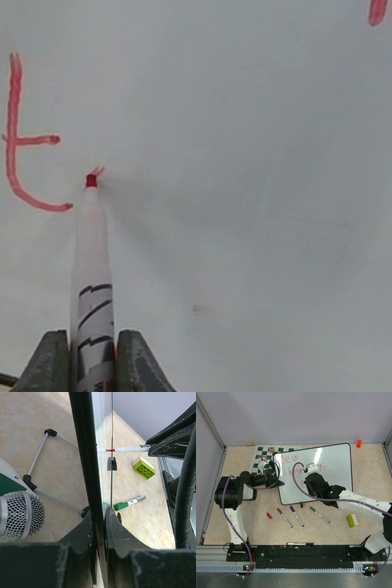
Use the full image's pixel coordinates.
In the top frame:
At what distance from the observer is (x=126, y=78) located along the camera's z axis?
0.166m

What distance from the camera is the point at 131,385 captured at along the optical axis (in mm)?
101

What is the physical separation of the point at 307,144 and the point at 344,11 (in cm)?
3.4

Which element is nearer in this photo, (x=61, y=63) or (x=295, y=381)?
(x=61, y=63)

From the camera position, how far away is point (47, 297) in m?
0.213

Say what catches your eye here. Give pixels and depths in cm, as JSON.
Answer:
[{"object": "red whiteboard marker", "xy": [90, 265], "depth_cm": 15.6}]

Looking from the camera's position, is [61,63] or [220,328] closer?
[61,63]

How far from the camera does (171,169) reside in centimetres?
18.1

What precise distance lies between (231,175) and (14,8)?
0.070 metres

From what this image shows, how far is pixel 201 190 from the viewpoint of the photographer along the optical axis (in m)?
0.185

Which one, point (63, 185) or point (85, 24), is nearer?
point (85, 24)

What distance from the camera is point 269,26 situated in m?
0.157

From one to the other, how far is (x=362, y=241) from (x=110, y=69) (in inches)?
3.32

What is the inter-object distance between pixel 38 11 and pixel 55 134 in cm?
3.4

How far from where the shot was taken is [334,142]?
0.567ft

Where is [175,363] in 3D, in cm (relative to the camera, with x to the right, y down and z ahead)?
(-0.7, 5.9, 22.7)

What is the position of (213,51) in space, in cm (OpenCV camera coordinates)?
(0.4, -3.4, 16.1)

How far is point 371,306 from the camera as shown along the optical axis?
20.3 centimetres
